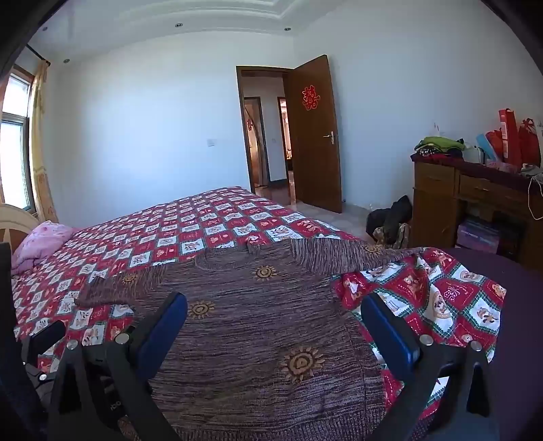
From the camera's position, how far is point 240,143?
254.2 cm

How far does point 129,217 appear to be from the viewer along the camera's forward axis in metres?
1.26

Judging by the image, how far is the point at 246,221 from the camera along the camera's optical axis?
82.2 cm

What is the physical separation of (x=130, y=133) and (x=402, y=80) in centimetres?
291.1

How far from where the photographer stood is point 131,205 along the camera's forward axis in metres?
2.09

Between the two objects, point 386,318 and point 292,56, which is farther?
point 292,56

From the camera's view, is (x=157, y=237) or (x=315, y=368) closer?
(x=315, y=368)

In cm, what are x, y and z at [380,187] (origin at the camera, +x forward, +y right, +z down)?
(196.8, 114.2, -36.4)

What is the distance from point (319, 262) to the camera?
0.46 metres

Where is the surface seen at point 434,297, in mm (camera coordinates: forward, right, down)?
(244, 265, 121)

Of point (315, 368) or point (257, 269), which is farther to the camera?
point (257, 269)

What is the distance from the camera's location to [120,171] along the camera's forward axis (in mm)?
1948

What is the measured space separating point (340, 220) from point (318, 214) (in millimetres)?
374

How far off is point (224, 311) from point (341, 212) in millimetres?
2359

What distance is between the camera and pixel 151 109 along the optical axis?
1.95m

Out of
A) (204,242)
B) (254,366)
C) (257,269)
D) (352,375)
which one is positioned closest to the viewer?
(352,375)

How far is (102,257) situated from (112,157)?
1.90 m

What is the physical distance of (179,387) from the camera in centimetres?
20.8

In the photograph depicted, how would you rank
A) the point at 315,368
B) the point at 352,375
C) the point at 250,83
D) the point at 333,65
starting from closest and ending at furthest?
the point at 352,375 < the point at 315,368 < the point at 333,65 < the point at 250,83

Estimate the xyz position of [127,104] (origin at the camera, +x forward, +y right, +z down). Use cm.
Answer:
(178.7, -172.8, -143.8)

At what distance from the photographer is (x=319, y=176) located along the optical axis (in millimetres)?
2701

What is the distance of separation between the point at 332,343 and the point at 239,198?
1043 mm

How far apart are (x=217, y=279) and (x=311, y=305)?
0.737 ft
